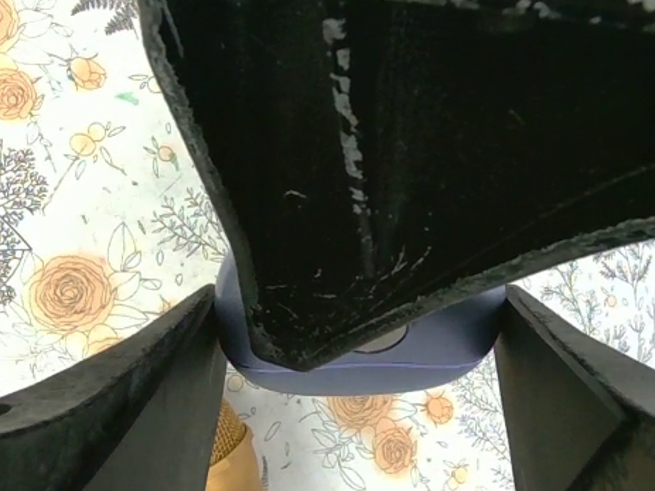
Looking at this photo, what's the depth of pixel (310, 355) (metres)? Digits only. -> 0.112
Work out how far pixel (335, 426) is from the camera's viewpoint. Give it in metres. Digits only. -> 0.364
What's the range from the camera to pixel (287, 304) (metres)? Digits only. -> 0.106
